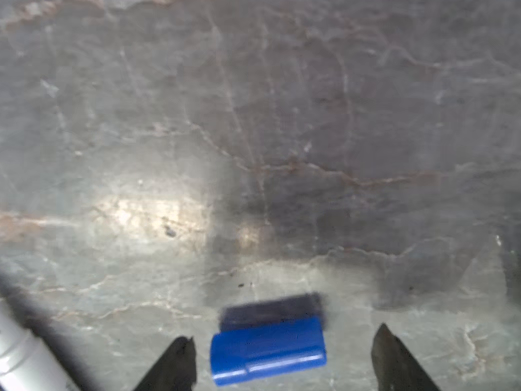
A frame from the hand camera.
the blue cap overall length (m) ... 0.03
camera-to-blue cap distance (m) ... 0.10
